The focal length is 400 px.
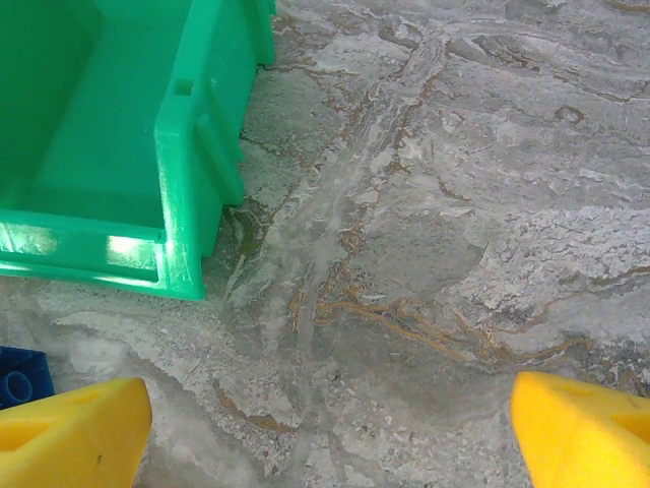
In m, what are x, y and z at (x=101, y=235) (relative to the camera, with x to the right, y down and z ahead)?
(-0.083, -0.003, 0.145)

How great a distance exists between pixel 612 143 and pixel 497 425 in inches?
6.02

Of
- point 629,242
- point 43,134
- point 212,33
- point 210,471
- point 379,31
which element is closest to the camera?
point 212,33

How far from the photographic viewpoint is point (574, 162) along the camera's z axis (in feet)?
0.650

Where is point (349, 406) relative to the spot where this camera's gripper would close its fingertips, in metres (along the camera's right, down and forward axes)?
(0.009, 0.031, 0.069)

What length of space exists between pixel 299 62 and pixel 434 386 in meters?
0.186

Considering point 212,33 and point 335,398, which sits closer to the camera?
point 212,33

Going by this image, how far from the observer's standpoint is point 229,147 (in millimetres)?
161

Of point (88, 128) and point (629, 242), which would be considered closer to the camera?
point (629, 242)

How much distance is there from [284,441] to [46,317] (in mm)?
123

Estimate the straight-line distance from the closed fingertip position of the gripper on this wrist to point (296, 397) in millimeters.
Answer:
77

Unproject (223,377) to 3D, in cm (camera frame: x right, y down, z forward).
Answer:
(-4.3, 5.6, 16.8)

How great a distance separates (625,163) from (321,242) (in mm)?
157

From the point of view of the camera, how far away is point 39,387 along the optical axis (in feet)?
0.545

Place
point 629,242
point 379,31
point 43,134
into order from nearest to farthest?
point 629,242, point 43,134, point 379,31

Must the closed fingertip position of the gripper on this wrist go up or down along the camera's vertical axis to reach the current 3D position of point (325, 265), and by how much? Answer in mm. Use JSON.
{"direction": "up", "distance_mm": 26}

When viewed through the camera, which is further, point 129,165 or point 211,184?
point 129,165

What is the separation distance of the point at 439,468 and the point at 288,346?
0.076 m

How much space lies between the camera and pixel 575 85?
8.46 inches

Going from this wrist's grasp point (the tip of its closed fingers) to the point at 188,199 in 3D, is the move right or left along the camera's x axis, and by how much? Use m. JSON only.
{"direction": "left", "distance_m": 0.047}

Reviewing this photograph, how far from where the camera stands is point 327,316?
0.575 feet

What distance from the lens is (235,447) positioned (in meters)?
0.158

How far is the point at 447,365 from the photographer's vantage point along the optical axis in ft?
0.544

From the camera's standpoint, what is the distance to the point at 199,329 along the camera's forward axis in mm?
175

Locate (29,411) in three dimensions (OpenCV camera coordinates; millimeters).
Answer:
(-56, 31, 74)

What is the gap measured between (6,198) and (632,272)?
292 mm

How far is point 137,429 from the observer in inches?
3.50
